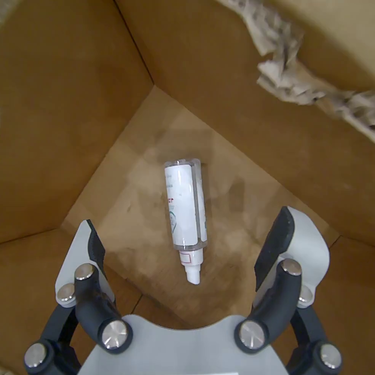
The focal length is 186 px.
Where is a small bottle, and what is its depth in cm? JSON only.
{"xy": [184, 214], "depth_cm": 19.2}
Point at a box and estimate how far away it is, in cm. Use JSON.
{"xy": [50, 151], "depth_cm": 15.3}
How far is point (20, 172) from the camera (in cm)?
14.1
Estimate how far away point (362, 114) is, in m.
0.066
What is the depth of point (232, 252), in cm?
22.6
